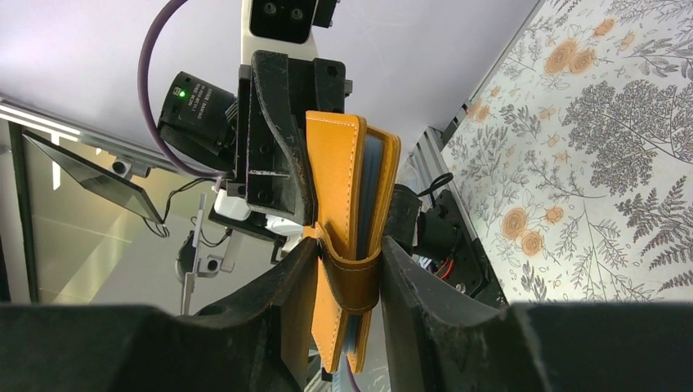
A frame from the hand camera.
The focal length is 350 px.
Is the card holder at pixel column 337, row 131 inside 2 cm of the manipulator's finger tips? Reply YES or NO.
NO.
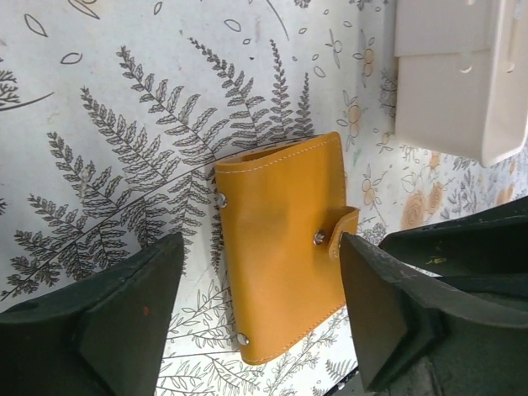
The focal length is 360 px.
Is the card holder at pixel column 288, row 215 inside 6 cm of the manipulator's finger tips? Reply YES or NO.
YES.
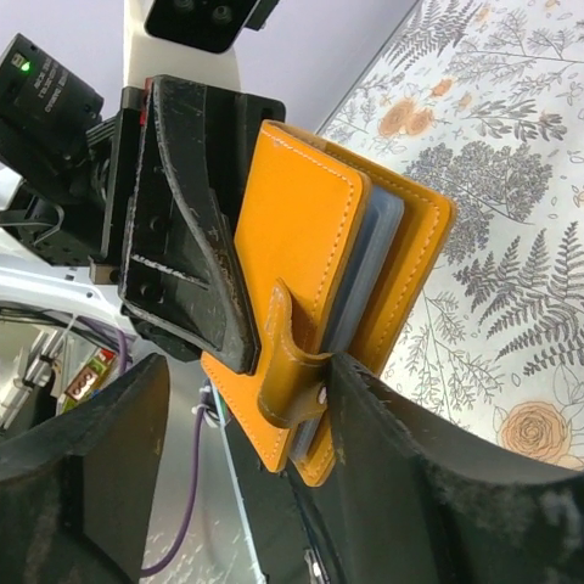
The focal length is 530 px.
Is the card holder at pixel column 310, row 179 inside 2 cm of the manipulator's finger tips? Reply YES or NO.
NO.
